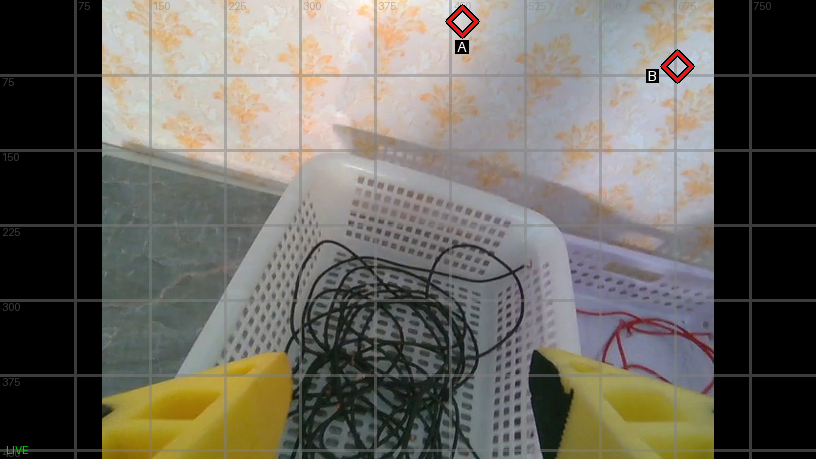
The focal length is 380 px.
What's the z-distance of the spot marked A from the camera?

Approximately 31 centimetres.

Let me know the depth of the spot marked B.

Looks like 31 centimetres.

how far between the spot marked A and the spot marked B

Roughly 19 centimetres.

